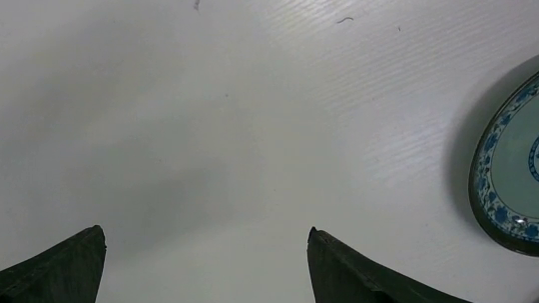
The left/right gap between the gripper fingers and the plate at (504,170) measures 20.3 centimeters to the right.
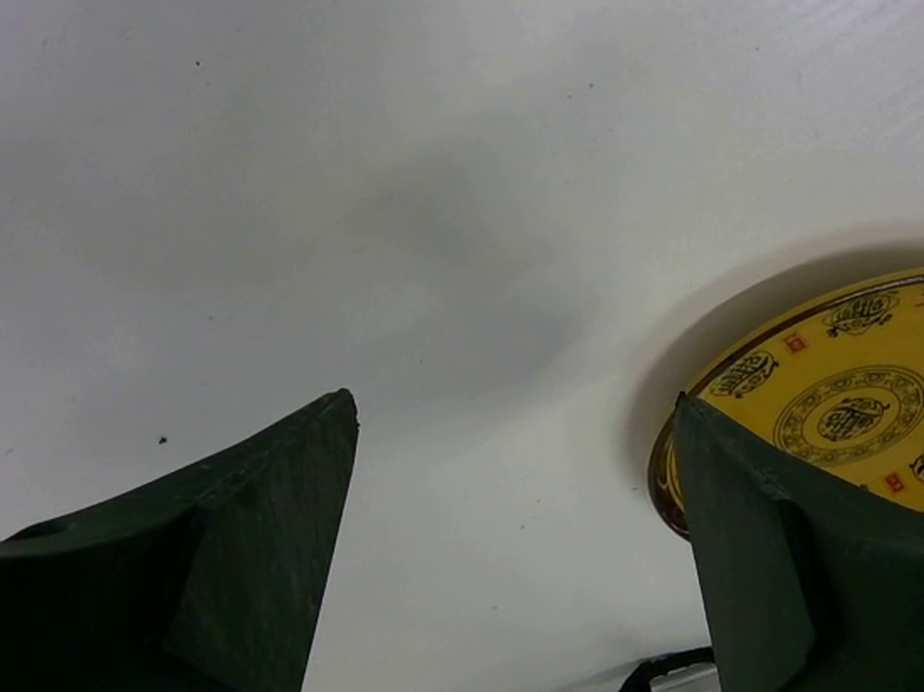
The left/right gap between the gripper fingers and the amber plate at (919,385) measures 13.5 centimeters to the right.
